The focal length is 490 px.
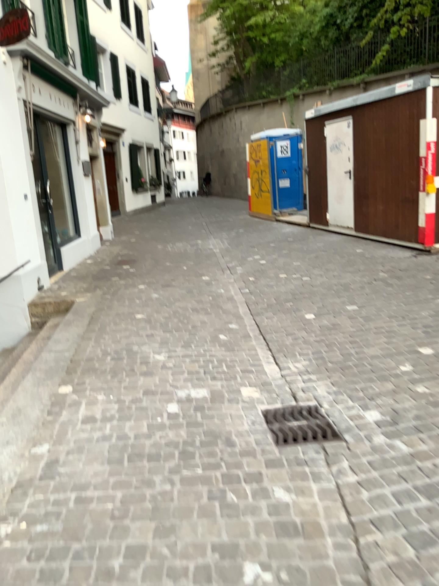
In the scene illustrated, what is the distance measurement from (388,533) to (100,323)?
11.6ft

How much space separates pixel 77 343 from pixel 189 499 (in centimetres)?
244

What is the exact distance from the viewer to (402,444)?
2557 mm

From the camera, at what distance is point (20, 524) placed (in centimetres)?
204

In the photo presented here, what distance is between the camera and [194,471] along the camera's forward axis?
2.38 meters

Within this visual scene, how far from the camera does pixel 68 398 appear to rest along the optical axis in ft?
10.5

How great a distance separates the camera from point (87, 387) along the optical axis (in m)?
3.37

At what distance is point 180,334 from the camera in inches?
176

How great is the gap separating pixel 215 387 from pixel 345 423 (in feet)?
3.12

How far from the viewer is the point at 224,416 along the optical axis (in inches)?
117

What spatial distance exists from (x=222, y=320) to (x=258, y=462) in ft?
8.02

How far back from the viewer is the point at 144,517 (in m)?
2.06

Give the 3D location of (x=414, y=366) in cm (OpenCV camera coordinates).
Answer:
(141, 55, 354)

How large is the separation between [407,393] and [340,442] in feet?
2.45

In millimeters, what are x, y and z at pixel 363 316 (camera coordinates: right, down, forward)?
(1384, 238, 4695)

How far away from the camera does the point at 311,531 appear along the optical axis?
1974 mm

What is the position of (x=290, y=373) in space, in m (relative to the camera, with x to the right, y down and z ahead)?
(0.52, 0.61, 3.61)

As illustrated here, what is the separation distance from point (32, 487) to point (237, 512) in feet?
3.22
